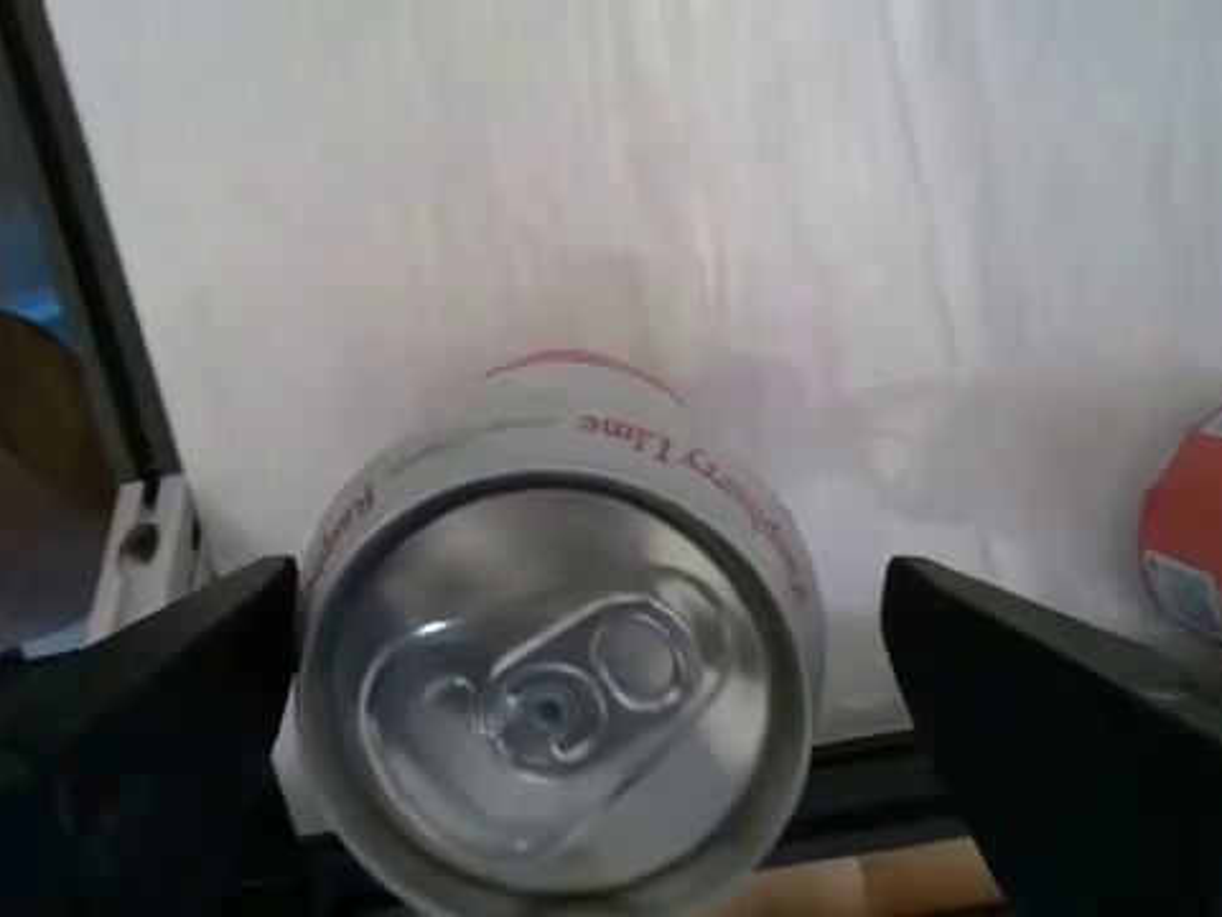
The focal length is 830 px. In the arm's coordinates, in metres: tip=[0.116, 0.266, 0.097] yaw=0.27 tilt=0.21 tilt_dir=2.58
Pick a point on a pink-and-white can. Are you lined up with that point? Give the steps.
Pink-and-white can: pixel (566, 676)
Spot straight below the gripper: (605, 597)
Gap right in the image: about -0.002 m
Gap up in the image: about 0.000 m
Image right, in the arm's axes = (cos(yaw), sin(yaw)) = (cos(0.27), sin(0.27)) = (0.964, 0.267)
Image up, in the arm's axes = (-sin(yaw), cos(yaw)) = (-0.267, 0.964)
Move = gap right * image right + gap up * image up = -0.002 * (0.964, 0.267) + 0.000 * (-0.267, 0.964) = (-0.002, -0.001) m
Goal = tip + move = (0.116, 0.266) + (-0.002, -0.001) = (0.114, 0.265) m
Distance to move = sqrt((-0.002)^2 + (-0.001)^2) = 0.002 m
Lined up (within 0.02 m)? 0.002 < 0.02, so yes
